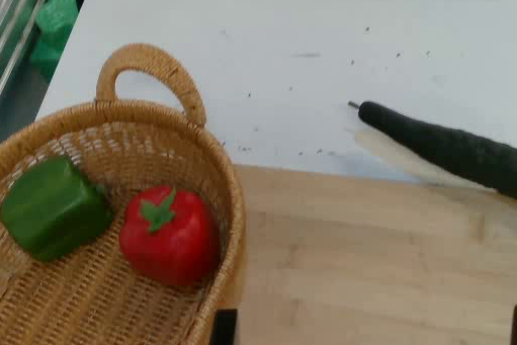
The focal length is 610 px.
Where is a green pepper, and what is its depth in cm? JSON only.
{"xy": [54, 208], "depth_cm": 51.0}
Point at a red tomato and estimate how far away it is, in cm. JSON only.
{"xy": [169, 236], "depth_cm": 47.2}
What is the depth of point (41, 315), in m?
0.537
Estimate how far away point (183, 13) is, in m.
0.714
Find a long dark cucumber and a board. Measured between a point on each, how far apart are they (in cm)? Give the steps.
Long dark cucumber: at (482, 155), depth ≈ 47.9 cm
Board: at (368, 270), depth ≈ 49.4 cm
Gap across the image ≈ 12.5 cm
Depth gap = 49.4 − 47.9 = 1.5 cm
Straight-line distance = √(gap across the image² + depth gap²) = √(12.5² + 1.5²) = 12.6 cm
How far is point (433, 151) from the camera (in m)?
0.502
